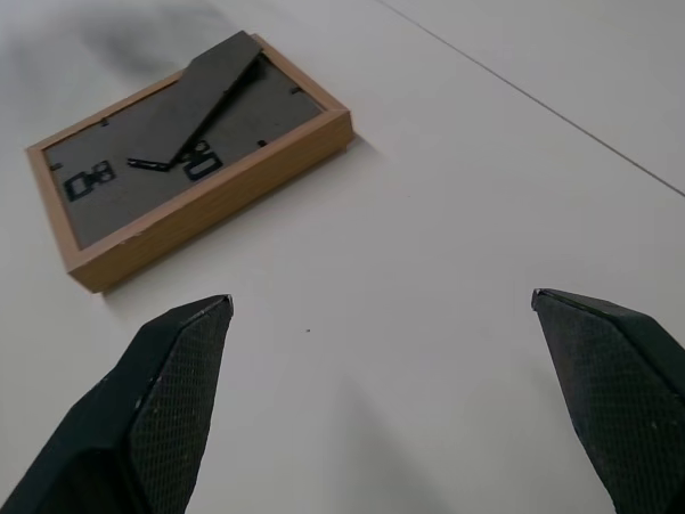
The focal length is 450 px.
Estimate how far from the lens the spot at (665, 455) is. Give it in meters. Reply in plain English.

The estimated depth of the spot at (665, 455) from the camera is 0.062 meters.

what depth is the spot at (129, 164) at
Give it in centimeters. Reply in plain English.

In camera coordinates, the spot at (129, 164) has a depth of 24.8 centimeters.

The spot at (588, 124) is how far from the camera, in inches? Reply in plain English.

The distance from the camera to the spot at (588, 124) is 9.5 inches.

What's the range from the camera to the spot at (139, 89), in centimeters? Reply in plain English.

In this image, the depth of the spot at (139, 89) is roughly 33.0 centimeters.

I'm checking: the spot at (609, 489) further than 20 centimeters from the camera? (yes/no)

No.

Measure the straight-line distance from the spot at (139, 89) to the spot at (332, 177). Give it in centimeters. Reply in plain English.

Going straight from the spot at (139, 89) to the spot at (332, 177) covers 18.3 centimeters.

